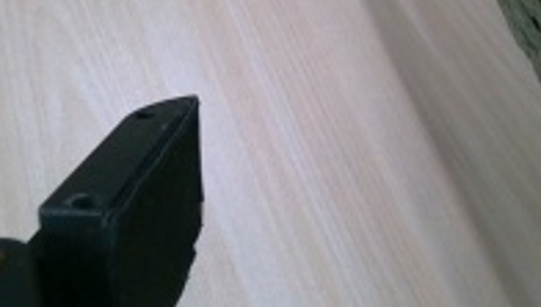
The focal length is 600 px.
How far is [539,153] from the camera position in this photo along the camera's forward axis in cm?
18.8

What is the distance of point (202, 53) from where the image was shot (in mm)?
228

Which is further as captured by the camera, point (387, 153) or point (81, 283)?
point (387, 153)

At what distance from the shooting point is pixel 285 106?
0.215 m

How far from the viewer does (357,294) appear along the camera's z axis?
195 mm

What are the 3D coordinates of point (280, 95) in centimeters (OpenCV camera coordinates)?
(0.4, -2.1, 21.6)

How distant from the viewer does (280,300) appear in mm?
201

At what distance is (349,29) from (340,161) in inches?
1.93

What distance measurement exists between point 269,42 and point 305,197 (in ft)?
0.194

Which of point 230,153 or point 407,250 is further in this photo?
point 230,153

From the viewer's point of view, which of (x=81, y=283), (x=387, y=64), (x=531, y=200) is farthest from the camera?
(x=387, y=64)

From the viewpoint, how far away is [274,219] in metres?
0.207

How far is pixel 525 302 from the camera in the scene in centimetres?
18.1

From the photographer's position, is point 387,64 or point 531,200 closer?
point 531,200

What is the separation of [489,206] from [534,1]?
0.066 meters

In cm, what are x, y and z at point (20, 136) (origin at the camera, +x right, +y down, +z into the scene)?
(-9.5, -0.7, 24.0)

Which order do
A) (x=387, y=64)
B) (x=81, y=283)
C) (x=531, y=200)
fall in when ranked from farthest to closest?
(x=387, y=64)
(x=531, y=200)
(x=81, y=283)

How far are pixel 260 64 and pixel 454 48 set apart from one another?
70 mm

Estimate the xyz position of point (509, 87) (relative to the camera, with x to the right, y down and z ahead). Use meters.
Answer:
(0.081, -0.022, 0.195)

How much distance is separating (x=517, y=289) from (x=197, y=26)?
14.6 cm

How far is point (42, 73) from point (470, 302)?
180 mm

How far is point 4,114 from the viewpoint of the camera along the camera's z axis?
24.4 cm

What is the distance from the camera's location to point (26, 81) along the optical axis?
245 millimetres
